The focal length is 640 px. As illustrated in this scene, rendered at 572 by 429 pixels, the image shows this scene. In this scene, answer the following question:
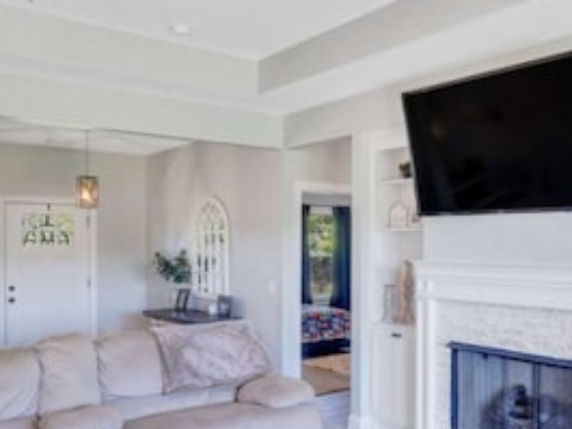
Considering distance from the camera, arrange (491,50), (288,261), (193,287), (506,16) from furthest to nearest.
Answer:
(193,287)
(288,261)
(491,50)
(506,16)

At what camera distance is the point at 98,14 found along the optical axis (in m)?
4.28

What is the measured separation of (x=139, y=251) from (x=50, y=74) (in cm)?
440

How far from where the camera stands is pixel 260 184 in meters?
6.23

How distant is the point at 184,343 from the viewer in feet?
14.0

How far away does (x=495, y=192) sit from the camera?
142 inches

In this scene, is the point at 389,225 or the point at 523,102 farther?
the point at 389,225

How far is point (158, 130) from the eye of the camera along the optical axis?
5.19 metres

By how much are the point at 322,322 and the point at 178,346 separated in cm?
418

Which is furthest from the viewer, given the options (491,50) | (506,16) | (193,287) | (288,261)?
(193,287)

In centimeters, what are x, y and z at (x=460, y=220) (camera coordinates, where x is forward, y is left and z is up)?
(402, -114, -4)

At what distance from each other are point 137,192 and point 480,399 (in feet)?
19.7

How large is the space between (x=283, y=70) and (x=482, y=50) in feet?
5.23

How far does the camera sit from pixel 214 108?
5.42m

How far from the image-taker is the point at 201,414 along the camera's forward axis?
3853 mm

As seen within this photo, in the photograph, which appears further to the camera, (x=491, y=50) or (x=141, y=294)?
(x=141, y=294)

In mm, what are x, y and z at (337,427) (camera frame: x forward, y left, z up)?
(5110, -437, -1711)

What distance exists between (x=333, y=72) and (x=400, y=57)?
1.91ft

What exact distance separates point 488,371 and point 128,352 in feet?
7.32

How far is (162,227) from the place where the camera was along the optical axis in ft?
28.1

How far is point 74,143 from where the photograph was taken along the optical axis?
8.18m

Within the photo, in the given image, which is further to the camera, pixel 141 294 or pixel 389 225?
pixel 141 294

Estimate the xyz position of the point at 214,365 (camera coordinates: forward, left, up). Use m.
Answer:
(4.23, 0.42, -0.96)
